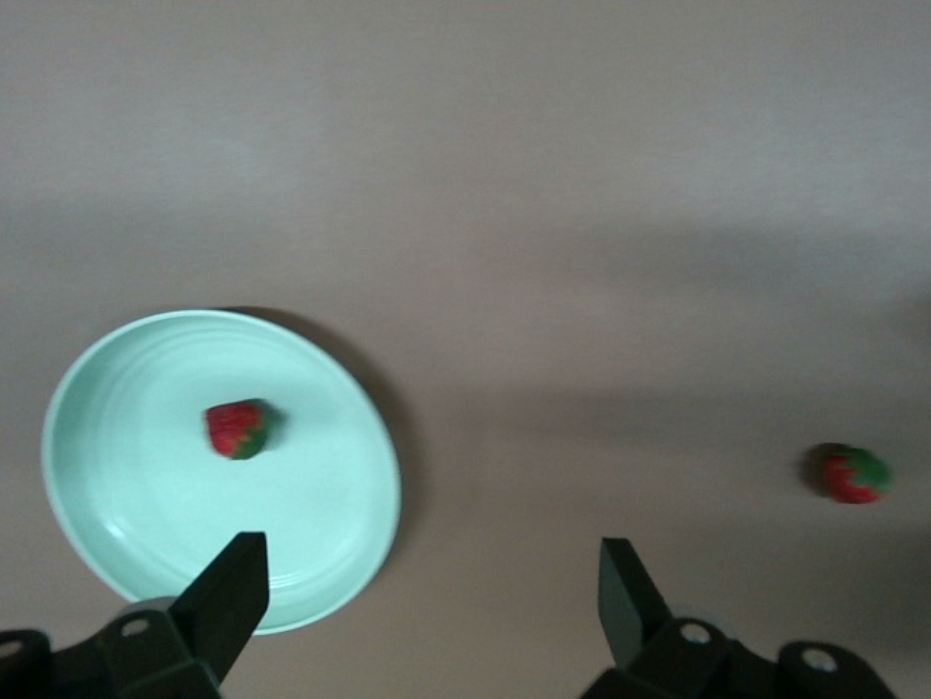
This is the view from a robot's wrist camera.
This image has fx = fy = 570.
The gap between the jaw tips and the pale mint plate @ (117, 510) is about 26.9 cm.
